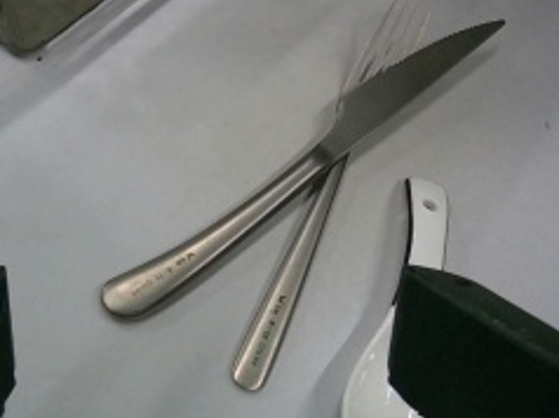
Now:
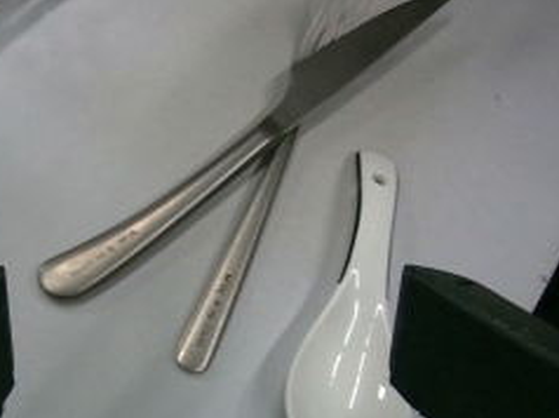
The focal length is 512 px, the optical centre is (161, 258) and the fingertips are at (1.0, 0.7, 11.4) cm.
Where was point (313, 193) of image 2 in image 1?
[364, 218]
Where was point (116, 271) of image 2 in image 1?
[174, 291]
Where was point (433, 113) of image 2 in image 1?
[482, 141]
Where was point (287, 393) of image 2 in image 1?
[343, 413]
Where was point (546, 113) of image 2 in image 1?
out of view
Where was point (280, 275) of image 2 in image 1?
[333, 298]
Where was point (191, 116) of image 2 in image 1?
[244, 144]
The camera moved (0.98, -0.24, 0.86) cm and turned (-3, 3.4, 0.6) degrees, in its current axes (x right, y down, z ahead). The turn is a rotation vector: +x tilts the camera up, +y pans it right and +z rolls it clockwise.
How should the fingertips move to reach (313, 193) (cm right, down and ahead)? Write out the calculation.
Match in image 1: (364, 218)
Lens distortion: small
Corrected for the turn = (364, 218) rotated by (3, -3.4, -0.6) degrees = (330, 190)
Disparity in x = 330 - 313 = 17 px
Pixels from centre = 330 - 161 = 169 px
Depth = (focal length * move right - pixels from centre * move ahead) / disparity = (512 * 0.98 - 169 * 0.86) / 17 = (501.76 - 145.34) / 17 = 356.42 / 17 = 21.0 cm
Right of the camera = (x - centre x) * depth / focal length = (313 - 161) * 21.0 / 512 = 6.2 cm
Down from the camera = (y - centre y) * depth / focal length = (193 - 258) * 21.0 / 512 = -2.7 cm
Offset = (right, down, depth) - fingertips = (6.2, -2.7, 21.0) - (1.0, 0.7, 11.4) = (5.2, -3.4, 9.6) cm
Between the fingers? no
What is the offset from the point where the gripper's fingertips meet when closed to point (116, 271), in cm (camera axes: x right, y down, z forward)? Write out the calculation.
Match in image 1: (174, 291)
Lens distortion: small
Corrected for the turn = (174, 291) rotated by (3, -3.4, -0.6) degrees = (144, 264)
Disparity in x = 144 - 116 = 28 px
Pixels from centre = 144 - 161 = -17 px
Depth = (focal length * move right - pixels from centre * move ahead) / disparity = (512 * 0.98 - (-17) * 0.86) / 28 = (501.76 - (-14.62)) / 28 = 516.38 / 28 = 18.4 cm
Right of the camera = (x - centre x) * depth / focal length = (116 - 161) * 18.4 / 512 = -1.6 cm
Down from the camera = (y - centre y) * depth / focal length = (271 - 258) * 18.4 / 512 = 0.5 cm
Offset = (right, down, depth) - fingertips = (-1.6, 0.5, 18.4) - (1.0, 0.7, 11.4) = (-2.6, -0.2, 7.0) cm
Between the fingers? no
